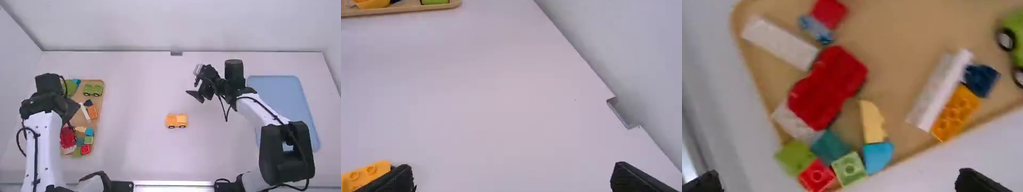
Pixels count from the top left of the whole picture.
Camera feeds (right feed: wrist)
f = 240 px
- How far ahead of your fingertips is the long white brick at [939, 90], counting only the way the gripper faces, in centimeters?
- About 16.3 centimeters.
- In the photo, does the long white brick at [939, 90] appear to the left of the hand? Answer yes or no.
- no
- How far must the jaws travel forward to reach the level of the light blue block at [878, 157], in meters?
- Looks like 0.140 meters.
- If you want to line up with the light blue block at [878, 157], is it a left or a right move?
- Easy: right.
